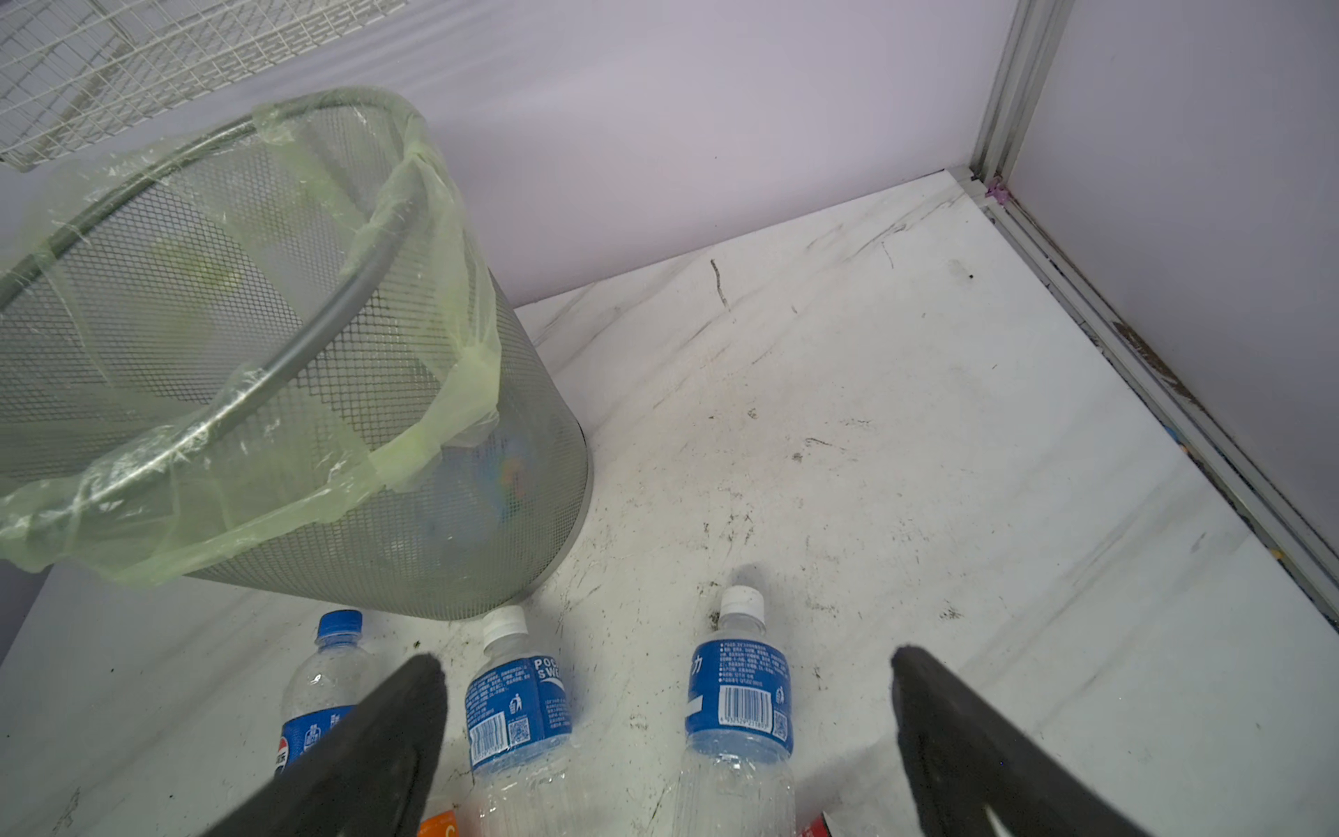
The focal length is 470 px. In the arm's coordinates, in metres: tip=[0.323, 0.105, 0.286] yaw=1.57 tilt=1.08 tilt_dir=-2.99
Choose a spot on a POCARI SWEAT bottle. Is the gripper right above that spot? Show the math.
POCARI SWEAT bottle: at (736, 782)
Where the gripper would land: (761, 717)
Error right in the image: about -0.021 m
Error up in the image: about -0.028 m
Image right, in the arm's axes = (cos(yaw), sin(yaw)) = (cos(1.57), sin(1.57)) = (0.001, 1.000)
Image up, in the arm's axes = (-sin(yaw), cos(yaw)) = (-1.000, 0.001)
Move = error right * image right + error up * image up = -0.021 * (0.001, 1.000) + (-0.028) * (-1.000, 0.001) = (0.028, -0.021) m
Goal = tip + move = (0.323, 0.105) + (0.028, -0.021) = (0.351, 0.084) m
Distance to move = sqrt(0.028^2 + (-0.021)^2) = 0.035 m
Lined up (within 0.02 m)? 0.035 >= 0.02, so no
